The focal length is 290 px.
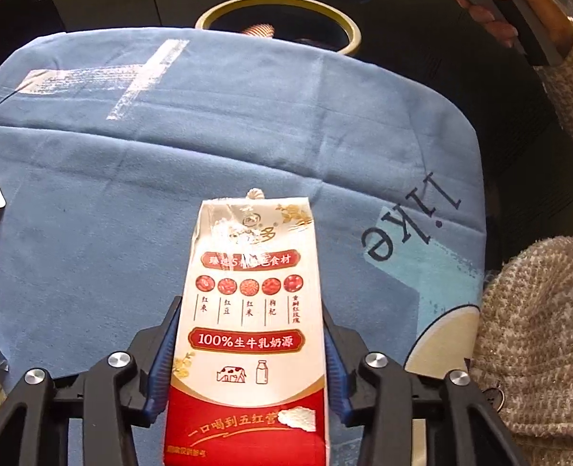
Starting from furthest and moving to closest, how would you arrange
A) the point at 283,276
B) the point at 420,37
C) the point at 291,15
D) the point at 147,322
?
the point at 420,37, the point at 291,15, the point at 147,322, the point at 283,276

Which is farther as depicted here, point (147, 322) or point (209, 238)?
point (147, 322)

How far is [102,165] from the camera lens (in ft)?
0.577

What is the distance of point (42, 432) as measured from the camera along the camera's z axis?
0.038 m

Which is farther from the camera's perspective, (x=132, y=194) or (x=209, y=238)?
(x=132, y=194)

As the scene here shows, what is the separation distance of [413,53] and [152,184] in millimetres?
795

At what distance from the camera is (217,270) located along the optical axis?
0.358ft

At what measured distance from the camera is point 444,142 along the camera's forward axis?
8.21 inches

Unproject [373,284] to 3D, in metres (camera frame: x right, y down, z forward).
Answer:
(0.050, 0.029, 0.161)

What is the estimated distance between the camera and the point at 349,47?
1.042 ft

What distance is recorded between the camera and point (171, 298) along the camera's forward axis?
0.148 m

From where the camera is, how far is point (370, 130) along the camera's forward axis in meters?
0.205

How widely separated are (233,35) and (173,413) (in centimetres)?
31.0

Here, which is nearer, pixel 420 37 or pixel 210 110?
pixel 210 110

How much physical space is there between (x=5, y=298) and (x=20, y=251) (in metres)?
0.037

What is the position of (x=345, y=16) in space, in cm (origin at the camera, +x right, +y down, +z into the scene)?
(10.4, -33.1, 35.9)

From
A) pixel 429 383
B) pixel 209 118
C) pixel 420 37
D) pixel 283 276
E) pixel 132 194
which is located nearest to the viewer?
pixel 429 383

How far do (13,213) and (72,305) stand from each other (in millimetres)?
105

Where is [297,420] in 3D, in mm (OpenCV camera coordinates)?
(5, 57, 76)

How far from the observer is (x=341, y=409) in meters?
0.070

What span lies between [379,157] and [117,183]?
181 millimetres

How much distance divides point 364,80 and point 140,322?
253 millimetres

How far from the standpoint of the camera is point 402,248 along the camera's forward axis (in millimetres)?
171
